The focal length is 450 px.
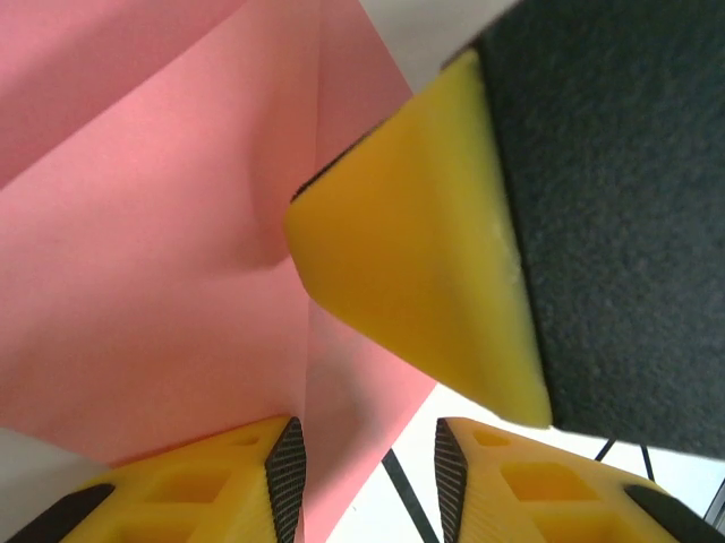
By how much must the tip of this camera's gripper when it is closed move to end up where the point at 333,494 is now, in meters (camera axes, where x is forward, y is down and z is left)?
(0.007, 0.016, 0.007)

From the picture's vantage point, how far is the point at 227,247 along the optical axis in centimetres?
8.4

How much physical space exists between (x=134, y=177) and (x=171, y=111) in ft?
0.04

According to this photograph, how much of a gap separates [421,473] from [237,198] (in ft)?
0.27

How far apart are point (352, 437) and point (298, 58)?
0.271 feet

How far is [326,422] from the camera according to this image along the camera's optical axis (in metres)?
0.10

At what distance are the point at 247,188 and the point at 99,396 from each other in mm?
44

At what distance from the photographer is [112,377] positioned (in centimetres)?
7.5

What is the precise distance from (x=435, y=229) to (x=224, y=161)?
0.184 feet

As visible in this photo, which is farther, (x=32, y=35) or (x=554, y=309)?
(x=32, y=35)

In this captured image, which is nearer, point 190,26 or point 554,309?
point 554,309

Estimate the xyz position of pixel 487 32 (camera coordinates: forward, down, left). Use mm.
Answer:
(32, -17, -9)

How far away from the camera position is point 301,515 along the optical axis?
9.7cm

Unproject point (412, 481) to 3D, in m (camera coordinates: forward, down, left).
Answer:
(0.114, 0.053, -0.013)

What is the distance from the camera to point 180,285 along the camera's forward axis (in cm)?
8.0

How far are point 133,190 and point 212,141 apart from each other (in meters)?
0.02

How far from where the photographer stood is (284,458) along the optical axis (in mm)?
81

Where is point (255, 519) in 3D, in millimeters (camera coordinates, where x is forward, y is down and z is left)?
(64, 35, 15)

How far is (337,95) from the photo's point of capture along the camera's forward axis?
94 millimetres

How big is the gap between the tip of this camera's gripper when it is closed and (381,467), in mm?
20

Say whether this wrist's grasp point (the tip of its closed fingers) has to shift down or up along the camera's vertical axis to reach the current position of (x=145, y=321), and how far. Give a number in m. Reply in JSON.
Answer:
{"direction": "up", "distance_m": 0.026}

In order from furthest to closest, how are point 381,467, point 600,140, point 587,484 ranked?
point 381,467 > point 587,484 > point 600,140

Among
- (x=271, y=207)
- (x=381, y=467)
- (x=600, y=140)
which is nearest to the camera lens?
(x=600, y=140)

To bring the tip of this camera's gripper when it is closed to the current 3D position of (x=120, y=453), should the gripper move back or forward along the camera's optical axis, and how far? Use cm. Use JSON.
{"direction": "back", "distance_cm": 1.7}

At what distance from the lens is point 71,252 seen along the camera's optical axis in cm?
7.1

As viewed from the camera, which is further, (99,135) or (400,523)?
(400,523)

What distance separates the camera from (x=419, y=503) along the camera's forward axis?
116mm
